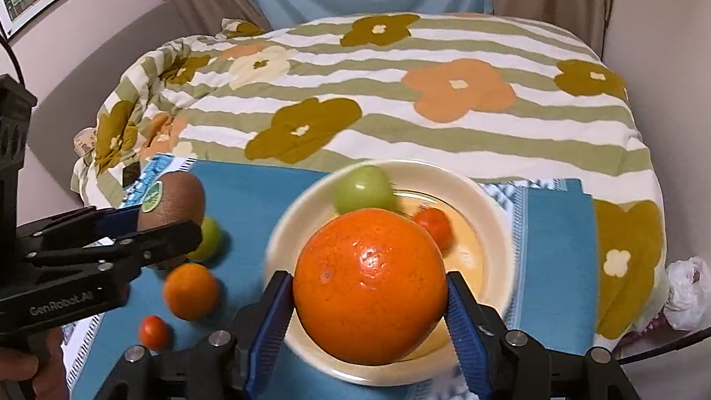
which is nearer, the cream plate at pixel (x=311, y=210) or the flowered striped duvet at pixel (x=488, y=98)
The cream plate is nearer.
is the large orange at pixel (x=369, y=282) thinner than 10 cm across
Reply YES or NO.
YES
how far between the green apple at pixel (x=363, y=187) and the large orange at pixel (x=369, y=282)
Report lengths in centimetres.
Close to 16.4 cm.
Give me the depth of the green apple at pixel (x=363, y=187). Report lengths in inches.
It's 10.0 in away.
